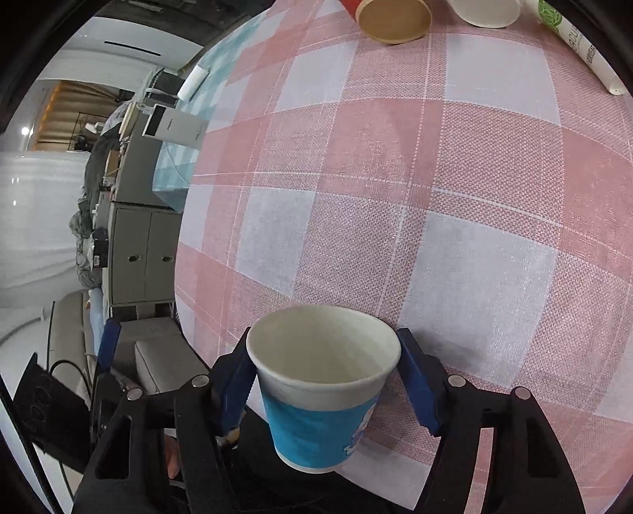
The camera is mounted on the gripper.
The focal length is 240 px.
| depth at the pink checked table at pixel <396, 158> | 12.4 cm. |
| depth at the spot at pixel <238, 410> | 7.4 cm. |
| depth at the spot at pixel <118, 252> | 77.7 cm. |
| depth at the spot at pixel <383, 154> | 12.8 cm. |
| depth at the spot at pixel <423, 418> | 6.9 cm. |
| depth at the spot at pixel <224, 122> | 23.8 cm. |
